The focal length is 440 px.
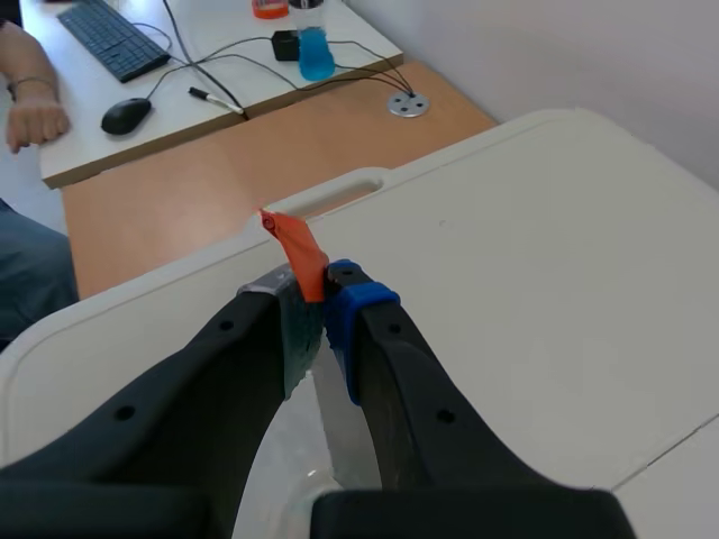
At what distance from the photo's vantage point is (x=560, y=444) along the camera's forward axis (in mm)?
244

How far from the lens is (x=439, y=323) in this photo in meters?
0.293

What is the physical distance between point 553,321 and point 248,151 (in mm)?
612

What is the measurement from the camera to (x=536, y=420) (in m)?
0.253

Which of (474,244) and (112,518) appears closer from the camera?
(112,518)

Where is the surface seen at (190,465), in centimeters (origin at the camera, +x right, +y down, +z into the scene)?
(-2.8, 3.2, 7.1)

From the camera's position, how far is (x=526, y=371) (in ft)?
0.887

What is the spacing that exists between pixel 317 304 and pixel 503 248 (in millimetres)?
232

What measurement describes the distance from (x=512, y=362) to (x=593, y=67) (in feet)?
1.507

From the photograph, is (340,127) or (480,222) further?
(340,127)

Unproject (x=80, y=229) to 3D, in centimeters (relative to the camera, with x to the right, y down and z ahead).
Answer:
(-43.6, -5.7, 66.5)

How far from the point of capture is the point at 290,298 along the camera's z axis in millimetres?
111

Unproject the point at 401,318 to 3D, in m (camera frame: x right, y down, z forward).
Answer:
(0.008, 0.011, 0.097)

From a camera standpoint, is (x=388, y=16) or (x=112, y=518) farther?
(x=388, y=16)

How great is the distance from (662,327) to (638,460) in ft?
0.299

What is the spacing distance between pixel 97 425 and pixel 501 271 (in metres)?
0.287

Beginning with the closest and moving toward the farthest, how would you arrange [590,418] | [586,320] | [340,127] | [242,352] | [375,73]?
[242,352], [590,418], [586,320], [340,127], [375,73]

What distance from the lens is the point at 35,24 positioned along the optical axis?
1064 mm

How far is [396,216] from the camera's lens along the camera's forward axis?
0.349m

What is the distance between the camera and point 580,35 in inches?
21.54

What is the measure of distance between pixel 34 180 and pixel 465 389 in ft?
4.003

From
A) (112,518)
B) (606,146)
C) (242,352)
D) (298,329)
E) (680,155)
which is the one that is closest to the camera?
(112,518)

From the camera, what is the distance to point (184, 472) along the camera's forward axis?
0.227ft
